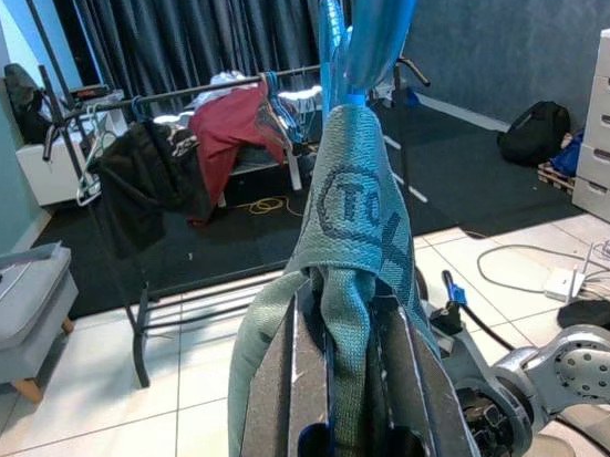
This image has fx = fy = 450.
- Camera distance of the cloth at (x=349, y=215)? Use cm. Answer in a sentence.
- The depth is 9.2 cm.
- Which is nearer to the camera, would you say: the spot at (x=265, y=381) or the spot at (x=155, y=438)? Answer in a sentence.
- The spot at (x=265, y=381) is nearer the lens.
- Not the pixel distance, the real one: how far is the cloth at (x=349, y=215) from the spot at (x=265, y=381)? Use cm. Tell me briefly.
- roughly 3.7 cm
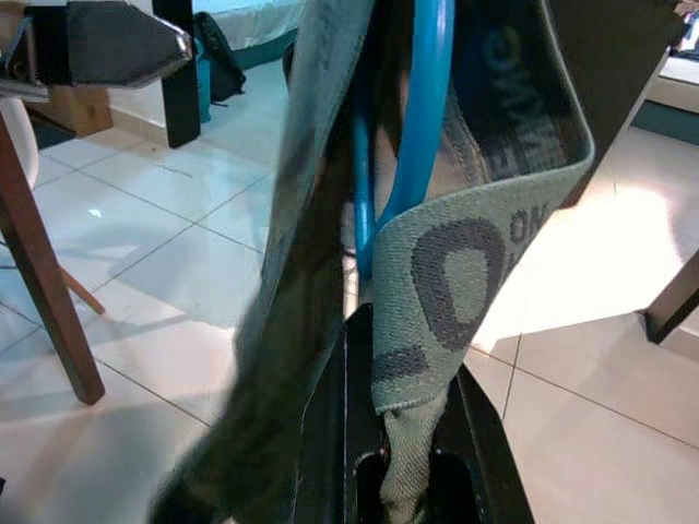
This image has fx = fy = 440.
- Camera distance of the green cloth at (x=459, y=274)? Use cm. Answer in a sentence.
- The depth is 6.7 cm.
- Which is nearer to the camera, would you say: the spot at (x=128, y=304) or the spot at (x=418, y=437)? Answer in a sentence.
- The spot at (x=418, y=437) is nearer the lens.
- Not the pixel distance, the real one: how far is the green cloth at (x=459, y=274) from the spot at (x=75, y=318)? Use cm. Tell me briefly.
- roughly 91.0 cm
